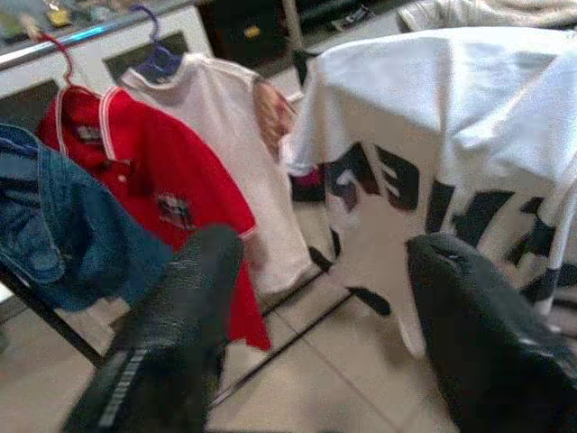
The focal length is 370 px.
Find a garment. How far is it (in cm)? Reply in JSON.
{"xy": [237, 112], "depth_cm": 66.4}
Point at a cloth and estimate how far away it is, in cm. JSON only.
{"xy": [129, 126], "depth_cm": 58.8}
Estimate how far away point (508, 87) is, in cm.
26.0
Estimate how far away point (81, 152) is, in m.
0.60
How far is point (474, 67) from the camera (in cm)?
26.9
